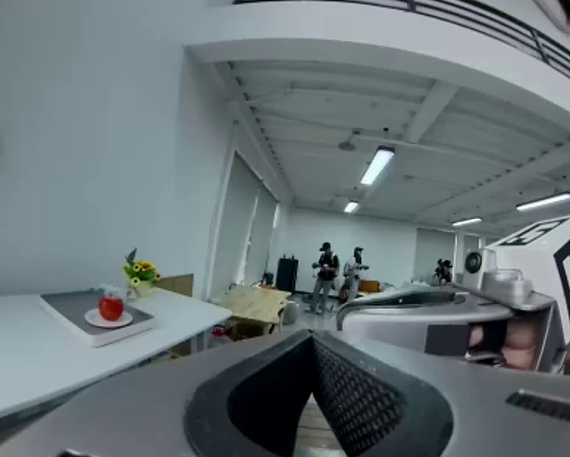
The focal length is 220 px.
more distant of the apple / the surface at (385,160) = the surface at (385,160)
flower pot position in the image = (140,272)
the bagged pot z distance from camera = not in this picture
